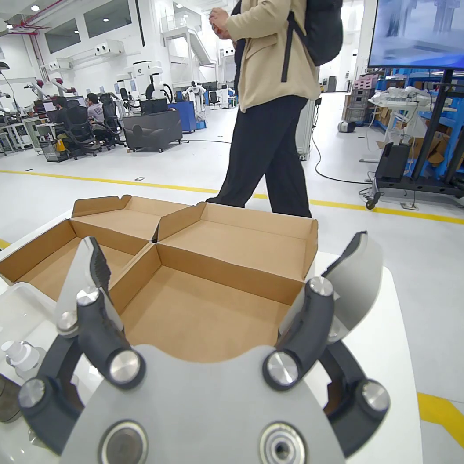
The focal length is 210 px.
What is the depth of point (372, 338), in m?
0.328
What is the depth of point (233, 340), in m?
0.349
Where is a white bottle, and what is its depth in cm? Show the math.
Pixel: (24, 357)
Edges: (15, 368), (27, 342)
Apparent size = √((27 − 15)² + (368 − 342)²) = 29 px
Physical size ≈ 3.3 cm
Distance from the camera = focal length × physical size / apparent size = 210 × 3.3 / 29 = 23.9 cm
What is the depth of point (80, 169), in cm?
322.4
